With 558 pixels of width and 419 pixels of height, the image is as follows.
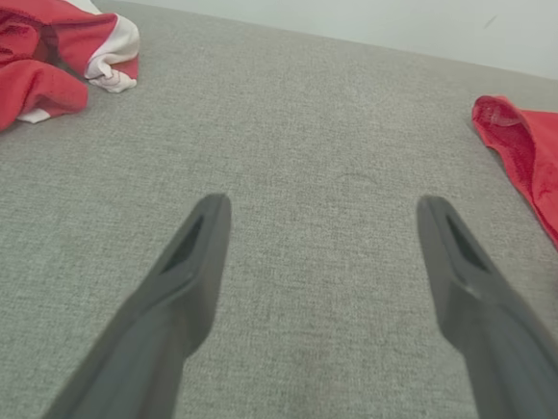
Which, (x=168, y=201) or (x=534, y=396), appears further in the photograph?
(x=168, y=201)

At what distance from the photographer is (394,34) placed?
1.989 ft

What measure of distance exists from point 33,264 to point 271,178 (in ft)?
0.378

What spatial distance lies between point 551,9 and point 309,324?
1.967 feet

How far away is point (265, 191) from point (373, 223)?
57 mm

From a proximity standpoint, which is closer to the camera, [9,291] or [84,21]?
[9,291]

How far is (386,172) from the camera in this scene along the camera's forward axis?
25.6 centimetres

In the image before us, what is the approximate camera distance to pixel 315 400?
168 mm

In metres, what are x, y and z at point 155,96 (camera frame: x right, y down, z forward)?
(-0.077, -0.070, 0.288)

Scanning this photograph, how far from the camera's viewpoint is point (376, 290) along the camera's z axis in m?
0.201

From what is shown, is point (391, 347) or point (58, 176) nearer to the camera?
point (391, 347)

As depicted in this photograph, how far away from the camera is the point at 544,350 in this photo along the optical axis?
0.067 m

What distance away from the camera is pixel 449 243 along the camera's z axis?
89mm

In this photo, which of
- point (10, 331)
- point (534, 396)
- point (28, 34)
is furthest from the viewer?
point (28, 34)

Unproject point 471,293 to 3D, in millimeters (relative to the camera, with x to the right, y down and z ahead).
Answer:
(33, 14, 78)

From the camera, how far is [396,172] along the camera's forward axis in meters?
0.257

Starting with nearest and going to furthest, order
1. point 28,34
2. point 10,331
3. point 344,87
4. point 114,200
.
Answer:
1. point 10,331
2. point 114,200
3. point 28,34
4. point 344,87

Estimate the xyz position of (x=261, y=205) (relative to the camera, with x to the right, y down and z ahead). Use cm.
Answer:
(-0.9, -0.2, 22.8)

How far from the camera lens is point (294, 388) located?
0.170m

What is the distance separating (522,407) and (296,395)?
115 millimetres

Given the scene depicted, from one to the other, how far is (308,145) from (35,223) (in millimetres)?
144

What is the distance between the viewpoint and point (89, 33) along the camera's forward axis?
0.925ft

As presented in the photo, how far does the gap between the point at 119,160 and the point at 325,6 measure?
0.449 meters
